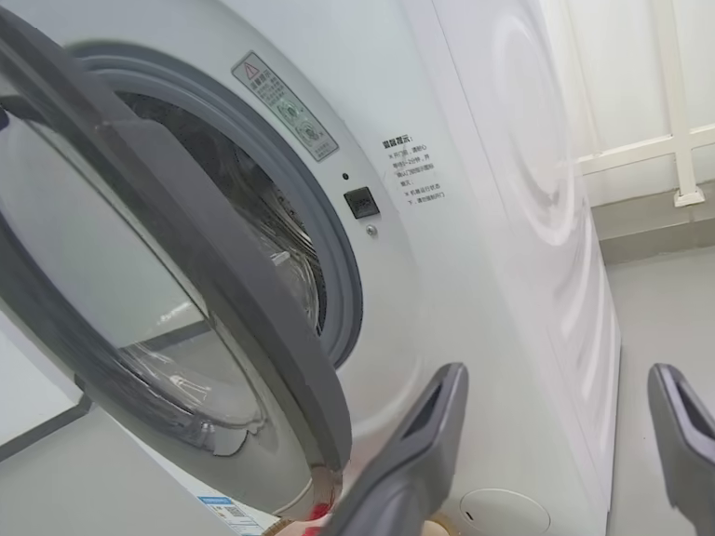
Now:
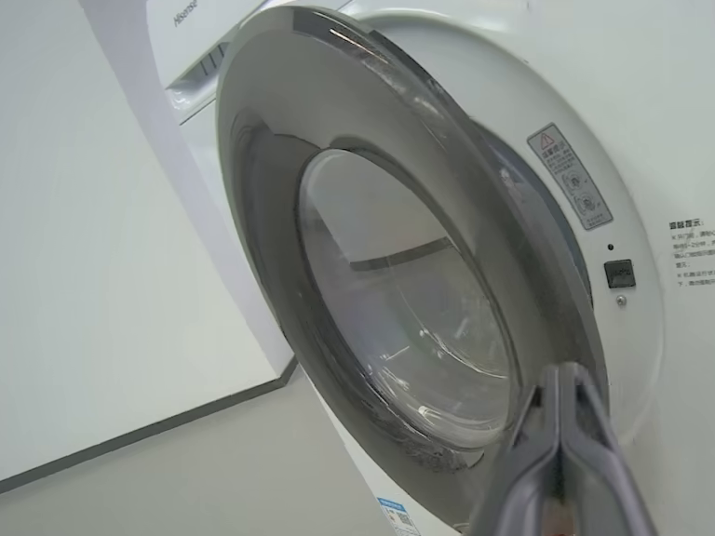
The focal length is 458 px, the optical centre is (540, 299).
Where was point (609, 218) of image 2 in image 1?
[335, 146]
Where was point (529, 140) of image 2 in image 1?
[233, 71]
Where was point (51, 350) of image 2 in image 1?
out of view
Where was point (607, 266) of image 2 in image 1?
[348, 197]
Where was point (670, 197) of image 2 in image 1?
[374, 117]
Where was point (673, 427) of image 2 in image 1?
[446, 344]
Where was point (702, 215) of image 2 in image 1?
[408, 131]
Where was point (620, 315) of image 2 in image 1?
[375, 246]
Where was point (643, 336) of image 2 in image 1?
[401, 263]
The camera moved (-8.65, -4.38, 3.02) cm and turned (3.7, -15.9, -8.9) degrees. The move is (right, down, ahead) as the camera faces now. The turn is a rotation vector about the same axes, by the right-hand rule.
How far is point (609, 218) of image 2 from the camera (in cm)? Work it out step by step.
Match in image 1: (335, 146)
Lens distortion: small
With the camera's turn undone = (335, 146) rotated by (-3.7, 15.9, 8.9) degrees = (497, 170)
Shift in x = 497 − 609 = -112 px
Pixels from centre = 497 − 540 = -43 px
Depth = (focal length × move right − pixels from centre × move ahead) / shift = (458 × (-8.65) − (-43) × 3.02) / (-112) = (-3961.7 − (-129.86)) / (-112) = -3831.84 / (-112) = 34.2 cm
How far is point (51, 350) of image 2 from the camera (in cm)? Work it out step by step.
Match in image 1: out of view, so can't triangulate
Estimated depth ≈ 125.4 cm
